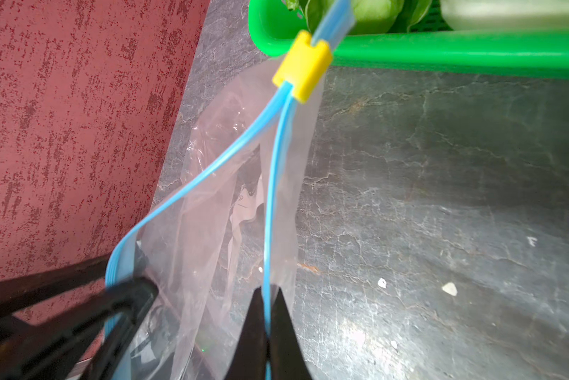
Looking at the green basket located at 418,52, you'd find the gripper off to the left in this shot.
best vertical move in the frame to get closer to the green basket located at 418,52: up
